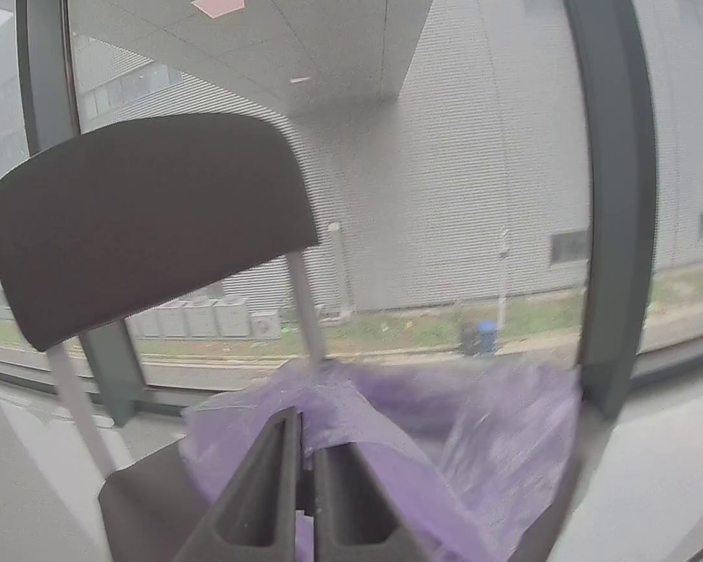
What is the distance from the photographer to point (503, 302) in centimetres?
86.2

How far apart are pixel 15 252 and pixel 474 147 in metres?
0.84

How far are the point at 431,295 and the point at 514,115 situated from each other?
48.3cm

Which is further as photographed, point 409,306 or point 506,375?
point 409,306

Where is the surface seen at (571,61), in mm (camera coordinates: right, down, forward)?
(555, -501, 633)

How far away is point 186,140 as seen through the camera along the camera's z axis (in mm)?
323

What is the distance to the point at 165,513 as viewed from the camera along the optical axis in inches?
9.93

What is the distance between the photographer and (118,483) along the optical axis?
283 millimetres

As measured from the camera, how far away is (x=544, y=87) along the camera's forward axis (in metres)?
0.66

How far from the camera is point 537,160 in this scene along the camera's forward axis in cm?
72.8

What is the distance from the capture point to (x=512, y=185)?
2.475ft

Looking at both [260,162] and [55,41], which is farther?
[55,41]

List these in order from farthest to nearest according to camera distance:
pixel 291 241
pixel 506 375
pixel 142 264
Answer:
pixel 291 241 → pixel 506 375 → pixel 142 264

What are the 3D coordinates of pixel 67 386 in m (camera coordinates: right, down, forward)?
(-0.296, 0.124, 0.272)

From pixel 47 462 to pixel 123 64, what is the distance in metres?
1.27

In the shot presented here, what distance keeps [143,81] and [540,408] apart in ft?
3.58

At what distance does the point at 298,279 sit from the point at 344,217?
13.64 inches

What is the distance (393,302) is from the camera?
34.56 inches

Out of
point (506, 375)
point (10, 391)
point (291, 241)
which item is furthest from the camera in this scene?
point (10, 391)

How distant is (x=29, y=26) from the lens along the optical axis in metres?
0.50

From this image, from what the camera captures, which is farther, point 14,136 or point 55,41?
point 14,136

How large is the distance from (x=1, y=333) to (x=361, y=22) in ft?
6.51

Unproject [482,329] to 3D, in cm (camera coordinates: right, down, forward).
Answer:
(35.6, 13.5, 89.2)
